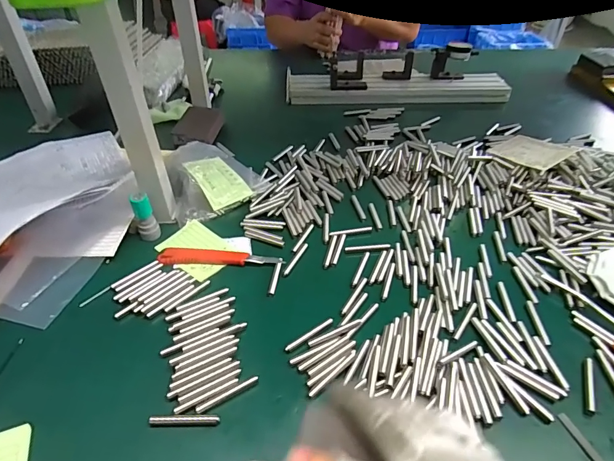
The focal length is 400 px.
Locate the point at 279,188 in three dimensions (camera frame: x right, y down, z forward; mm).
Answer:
(-40, -62, 608)

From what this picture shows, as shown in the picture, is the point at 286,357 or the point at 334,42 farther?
the point at 334,42

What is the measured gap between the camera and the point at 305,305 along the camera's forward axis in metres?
0.445

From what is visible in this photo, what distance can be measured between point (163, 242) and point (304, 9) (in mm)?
1089

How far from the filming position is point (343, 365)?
0.381m

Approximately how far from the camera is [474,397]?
0.349m

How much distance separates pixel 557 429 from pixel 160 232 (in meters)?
0.489

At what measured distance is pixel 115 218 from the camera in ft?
1.812

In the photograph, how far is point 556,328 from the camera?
408 millimetres

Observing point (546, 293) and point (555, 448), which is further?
point (546, 293)

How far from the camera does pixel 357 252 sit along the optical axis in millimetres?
506

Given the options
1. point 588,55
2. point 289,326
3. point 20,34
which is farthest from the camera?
point 588,55

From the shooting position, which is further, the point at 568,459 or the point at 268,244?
the point at 268,244

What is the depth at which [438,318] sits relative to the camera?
0.417 metres

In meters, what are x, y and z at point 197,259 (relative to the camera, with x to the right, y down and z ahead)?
(-0.130, 0.034, 0.489)

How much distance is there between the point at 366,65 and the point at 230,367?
2.985 ft

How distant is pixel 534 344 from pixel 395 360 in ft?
0.475

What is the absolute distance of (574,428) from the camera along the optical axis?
33.0 centimetres

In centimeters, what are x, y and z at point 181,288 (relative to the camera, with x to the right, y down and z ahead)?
(-14.1, 6.6, 46.2)

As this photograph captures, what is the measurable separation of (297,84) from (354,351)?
0.666 metres

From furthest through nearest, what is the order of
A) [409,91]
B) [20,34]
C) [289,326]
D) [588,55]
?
[588,55] → [409,91] → [20,34] → [289,326]

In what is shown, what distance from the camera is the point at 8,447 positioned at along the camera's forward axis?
33.7cm

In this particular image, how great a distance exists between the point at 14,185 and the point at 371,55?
0.933 m
